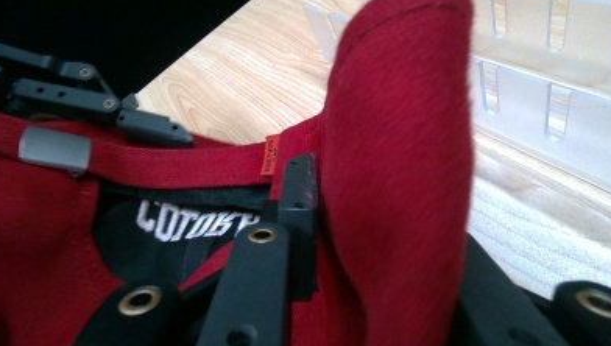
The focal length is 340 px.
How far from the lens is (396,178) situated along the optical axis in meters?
0.062

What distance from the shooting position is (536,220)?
19.8 centimetres

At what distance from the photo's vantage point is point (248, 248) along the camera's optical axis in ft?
0.238

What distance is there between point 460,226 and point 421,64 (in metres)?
0.030

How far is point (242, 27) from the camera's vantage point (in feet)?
1.574

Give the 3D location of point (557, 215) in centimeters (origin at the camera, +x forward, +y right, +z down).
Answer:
(19.5, 14.7, 2.5)

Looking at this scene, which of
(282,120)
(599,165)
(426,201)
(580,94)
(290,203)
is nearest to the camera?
(426,201)

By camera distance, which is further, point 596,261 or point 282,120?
point 282,120

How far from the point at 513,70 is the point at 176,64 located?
0.450 m

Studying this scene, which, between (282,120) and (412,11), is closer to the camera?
(412,11)

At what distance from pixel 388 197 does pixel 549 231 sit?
0.594 ft

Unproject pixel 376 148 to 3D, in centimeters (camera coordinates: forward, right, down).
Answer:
(6.5, 1.4, -0.5)

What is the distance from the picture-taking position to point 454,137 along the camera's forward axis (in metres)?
0.060

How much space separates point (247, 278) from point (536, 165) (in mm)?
221

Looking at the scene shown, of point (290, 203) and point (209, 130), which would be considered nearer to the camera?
point (290, 203)

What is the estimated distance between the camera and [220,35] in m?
0.494

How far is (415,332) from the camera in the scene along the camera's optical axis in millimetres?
60

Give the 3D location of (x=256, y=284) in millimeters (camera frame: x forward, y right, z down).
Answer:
(62, -9, 20)

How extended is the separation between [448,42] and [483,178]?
190 mm

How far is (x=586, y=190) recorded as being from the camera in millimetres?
196

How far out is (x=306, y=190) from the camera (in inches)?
3.69

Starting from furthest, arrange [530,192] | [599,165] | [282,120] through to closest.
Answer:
[282,120], [530,192], [599,165]

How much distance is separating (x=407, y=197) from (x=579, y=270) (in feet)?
0.585
